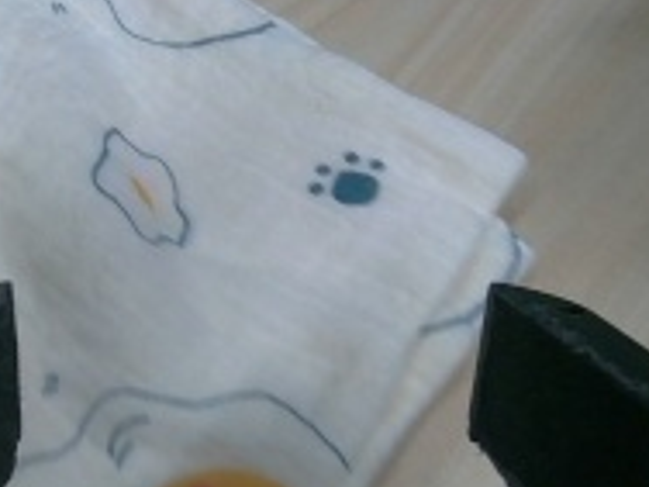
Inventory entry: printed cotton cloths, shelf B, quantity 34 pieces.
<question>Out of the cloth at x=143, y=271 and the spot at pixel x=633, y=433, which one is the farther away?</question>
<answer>cloth at x=143, y=271</answer>
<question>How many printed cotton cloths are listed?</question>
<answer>The entry lists 34 pieces.</answer>
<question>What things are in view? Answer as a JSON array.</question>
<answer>["white patterned cloth", "light wood-look surface", "black gripper fingers"]</answer>
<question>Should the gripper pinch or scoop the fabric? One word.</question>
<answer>Pinch</answer>
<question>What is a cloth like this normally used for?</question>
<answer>It is normally used for wiping or drying things.</answer>
